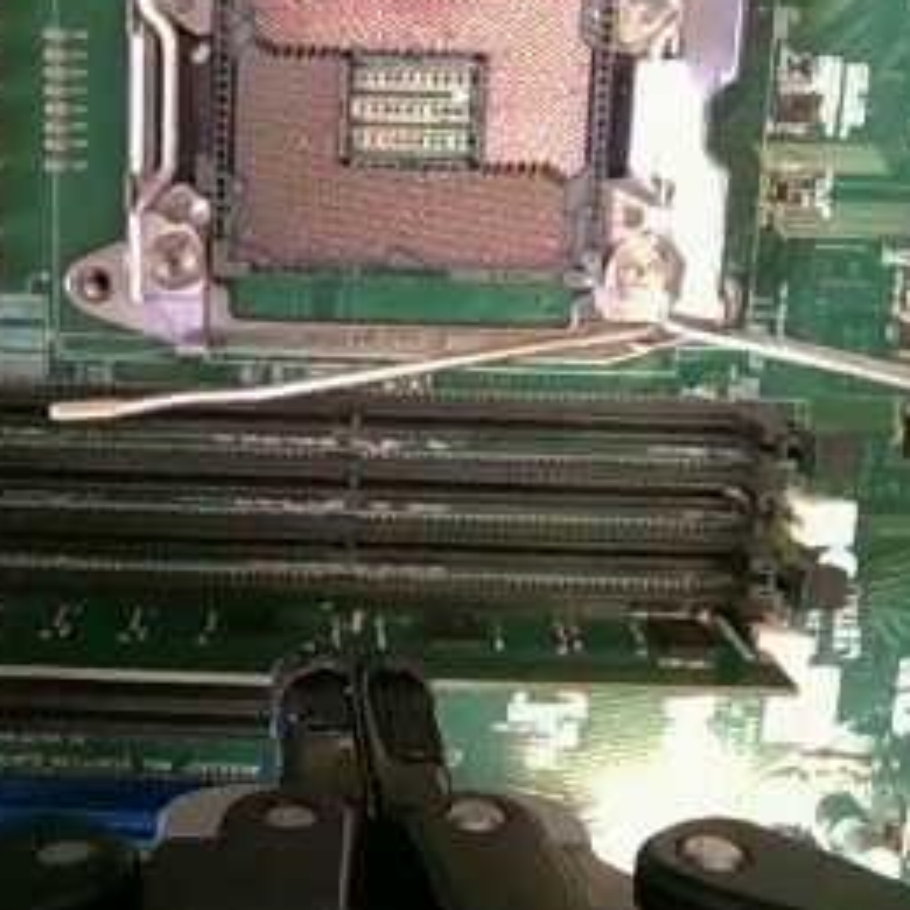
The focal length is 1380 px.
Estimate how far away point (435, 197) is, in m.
0.209
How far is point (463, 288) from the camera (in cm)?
21.2
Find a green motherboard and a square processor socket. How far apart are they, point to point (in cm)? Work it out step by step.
Green motherboard: at (890, 124), depth ≈ 20.6 cm
Square processor socket: at (414, 89), depth ≈ 20.6 cm
Gap across the image ≈ 7.2 cm
Depth gap = 20.6 - 20.6 = 0.0 cm
Straight-line distance = √(gap across the image² + depth gap²) = √(7.2² + 0.0²) = 7.2 cm
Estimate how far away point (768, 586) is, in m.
0.208
